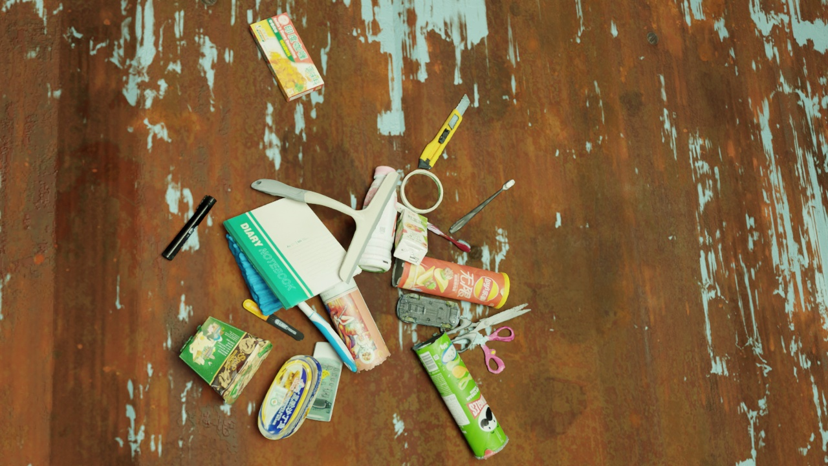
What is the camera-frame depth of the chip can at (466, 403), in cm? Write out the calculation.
Edge pixels: (428, 339), (494, 453)
Physical size across the view ≈ 24.5 cm
Size in pixels = √((494 − 428)² + (453 − 339)²) = 132 px
Focal length ≈ 590 px
Distance = focal length × physical size / size in pixels = 590 × 24.5 / 132 = 109.5 cm
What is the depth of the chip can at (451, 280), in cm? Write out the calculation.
Edge pixels: (393, 268), (509, 292)
Physical size across the view ≈ 22.6 cm
Size in pixels = √((509 − 393)² + (292 − 268)²) = 118 px
Distance = focal length × physical size / size in pixels = 590 × 22.6 / 118 = 113.0 cm
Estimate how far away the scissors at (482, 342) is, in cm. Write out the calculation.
Edge pixels: (453, 340), (513, 340)
Physical size across the view ≈ 11.6 cm
Size in pixels = 513 − 453 = 60 px
Distance = focal length × physical size / size in pixels = 590 × 11.6 / 60 = 114.1 cm
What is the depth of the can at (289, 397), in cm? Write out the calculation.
Edge pixels: (311, 356), (269, 439)
Physical size across the view ≈ 15.9 cm
Size in pixels = √((311 − 269)² + (439 − 356)²) = 93 px
Distance = focal length × physical size / size in pixels = 590 × 15.9 / 93 = 100.9 cm
